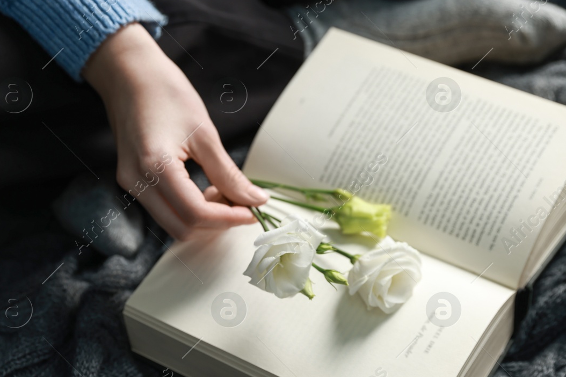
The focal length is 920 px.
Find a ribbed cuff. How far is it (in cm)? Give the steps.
Pixel: (81, 9)
Endpoints: (14, 16), (150, 2)
Apparent size = √((150 - 14)² + (16 - 2)²) = 137 px
Real size ≈ 7.5 cm
Depth = focal length · real size / apparent size = 920 · 7.5 / 137 = 50.4 cm
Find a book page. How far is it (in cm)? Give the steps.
Pixel: (325, 327)
Endpoints: (143, 282), (483, 354)
Apparent size = √((483 - 143)² + (354 - 282)²) = 348 px
Real size ≈ 17.4 cm
Depth = focal length · real size / apparent size = 920 · 17.4 / 348 = 46.0 cm
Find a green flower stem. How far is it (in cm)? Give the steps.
Pixel: (294, 188)
Endpoints: (250, 181), (339, 193)
Apparent size = √((339 - 250)² + (193 - 181)²) = 90 px
Real size ≈ 5.1 cm
Depth = focal length · real size / apparent size = 920 · 5.1 / 90 = 52.1 cm
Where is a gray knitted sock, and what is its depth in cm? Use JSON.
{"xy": [448, 24], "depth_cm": 60.1}
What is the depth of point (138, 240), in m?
0.543
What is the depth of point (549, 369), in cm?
48.9
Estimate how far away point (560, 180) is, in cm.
49.3
